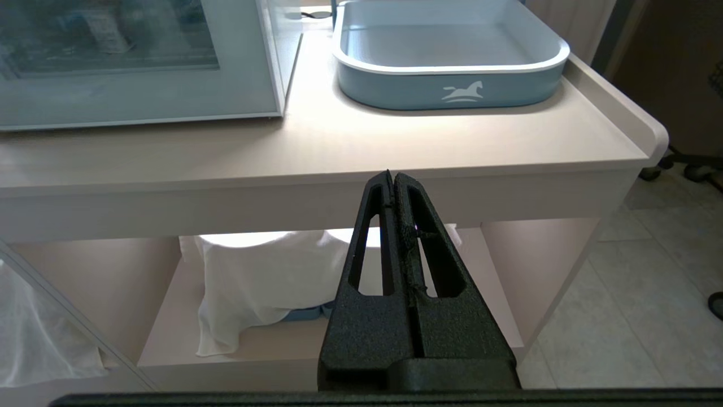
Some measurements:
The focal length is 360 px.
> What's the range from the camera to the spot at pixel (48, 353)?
~74.1 centimetres
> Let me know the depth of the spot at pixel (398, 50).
~66.3 centimetres
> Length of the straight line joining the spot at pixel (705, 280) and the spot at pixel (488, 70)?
~146.5 centimetres
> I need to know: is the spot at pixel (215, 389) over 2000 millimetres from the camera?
Nope
